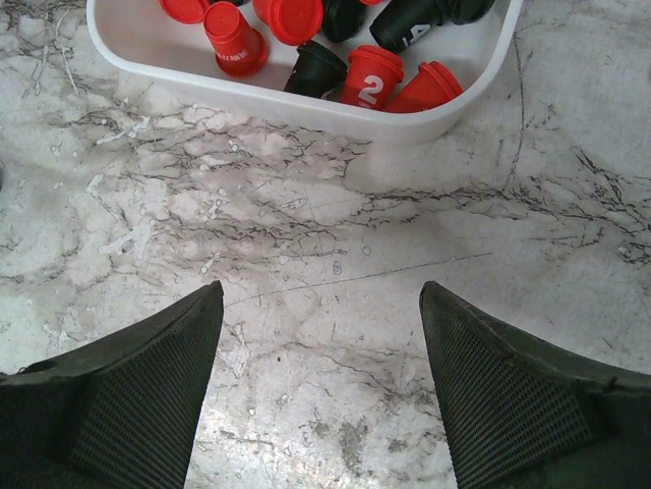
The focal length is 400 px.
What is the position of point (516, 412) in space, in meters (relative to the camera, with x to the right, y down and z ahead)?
(0.037, 0.032, 0.077)

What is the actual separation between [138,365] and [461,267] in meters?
0.20

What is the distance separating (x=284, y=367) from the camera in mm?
255

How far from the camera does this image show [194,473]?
10.14 inches

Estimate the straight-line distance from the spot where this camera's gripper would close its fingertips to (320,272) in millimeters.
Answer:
109

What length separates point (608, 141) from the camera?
9.23 inches

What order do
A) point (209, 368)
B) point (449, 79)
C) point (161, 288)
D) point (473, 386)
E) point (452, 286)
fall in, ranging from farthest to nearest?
1. point (161, 288)
2. point (452, 286)
3. point (449, 79)
4. point (209, 368)
5. point (473, 386)

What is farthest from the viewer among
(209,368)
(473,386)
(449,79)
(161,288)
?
(161,288)

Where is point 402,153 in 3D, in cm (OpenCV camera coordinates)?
(4.8, -6.0, 25.7)

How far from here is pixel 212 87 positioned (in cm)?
21.5

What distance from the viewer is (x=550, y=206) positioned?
236 millimetres

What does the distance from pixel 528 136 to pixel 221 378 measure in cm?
24.8

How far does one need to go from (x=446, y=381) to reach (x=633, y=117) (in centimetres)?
21.8

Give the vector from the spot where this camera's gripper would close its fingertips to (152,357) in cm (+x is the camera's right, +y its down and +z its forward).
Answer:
(-3.3, 0.6, -6.1)

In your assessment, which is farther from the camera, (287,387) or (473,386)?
(287,387)

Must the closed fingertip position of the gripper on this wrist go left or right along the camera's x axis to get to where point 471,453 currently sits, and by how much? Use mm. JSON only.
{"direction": "right", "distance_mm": 42}

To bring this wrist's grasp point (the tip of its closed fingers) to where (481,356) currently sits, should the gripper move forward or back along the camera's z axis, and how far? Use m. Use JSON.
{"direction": "back", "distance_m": 0.056}

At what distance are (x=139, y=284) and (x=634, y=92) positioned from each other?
340mm

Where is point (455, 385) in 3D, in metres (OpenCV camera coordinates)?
(0.036, 0.039, 0.111)

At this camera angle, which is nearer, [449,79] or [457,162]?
[449,79]

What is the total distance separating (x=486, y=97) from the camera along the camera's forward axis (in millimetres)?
251

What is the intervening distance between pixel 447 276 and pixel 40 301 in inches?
11.56

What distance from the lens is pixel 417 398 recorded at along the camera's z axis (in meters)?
0.24

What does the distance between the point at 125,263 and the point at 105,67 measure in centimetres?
15.7

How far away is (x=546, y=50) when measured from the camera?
0.25 meters

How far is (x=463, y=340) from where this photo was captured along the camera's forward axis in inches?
4.15
